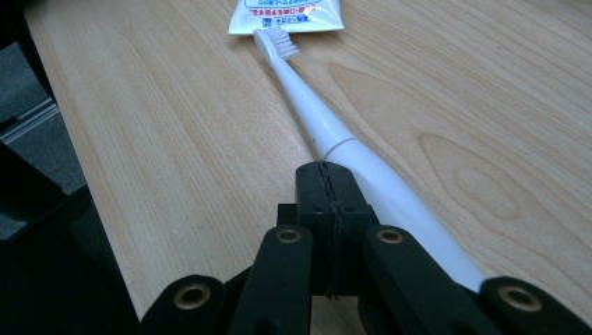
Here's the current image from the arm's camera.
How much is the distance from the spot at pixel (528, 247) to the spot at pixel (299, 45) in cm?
13.2

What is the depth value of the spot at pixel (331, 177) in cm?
9.1

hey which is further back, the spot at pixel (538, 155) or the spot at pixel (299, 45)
spot at pixel (299, 45)

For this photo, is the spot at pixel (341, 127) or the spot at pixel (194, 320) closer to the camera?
spot at pixel (194, 320)

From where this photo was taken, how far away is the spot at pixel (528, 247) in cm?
10.1

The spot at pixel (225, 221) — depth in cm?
12.3

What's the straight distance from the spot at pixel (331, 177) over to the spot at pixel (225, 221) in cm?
5.4

